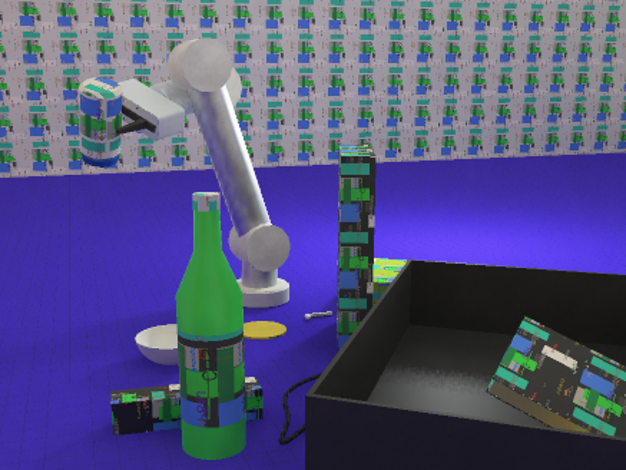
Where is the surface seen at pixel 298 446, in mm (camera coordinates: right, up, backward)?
(-17, -250, -841)

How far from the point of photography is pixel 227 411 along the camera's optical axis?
0.80 meters

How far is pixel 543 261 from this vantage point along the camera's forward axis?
69.13 inches

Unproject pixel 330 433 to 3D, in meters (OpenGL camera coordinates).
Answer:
(0.016, -0.194, -0.697)

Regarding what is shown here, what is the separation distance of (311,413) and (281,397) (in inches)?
11.12

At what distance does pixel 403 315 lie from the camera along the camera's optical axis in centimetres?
120.5

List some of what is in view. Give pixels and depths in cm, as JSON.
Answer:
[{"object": "coaster", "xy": [262, 330], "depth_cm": 123.5}, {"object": "box", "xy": [354, 237], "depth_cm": 107.1}, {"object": "book", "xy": [583, 389], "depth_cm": 80.2}, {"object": "jar", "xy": [99, 121], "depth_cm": 118.2}]

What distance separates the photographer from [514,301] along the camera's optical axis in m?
1.22

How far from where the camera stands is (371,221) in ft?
3.50

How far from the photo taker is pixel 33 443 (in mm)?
835

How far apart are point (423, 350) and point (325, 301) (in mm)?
312

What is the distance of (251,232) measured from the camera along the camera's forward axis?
134.3 centimetres

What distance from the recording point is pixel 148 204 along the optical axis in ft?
8.56
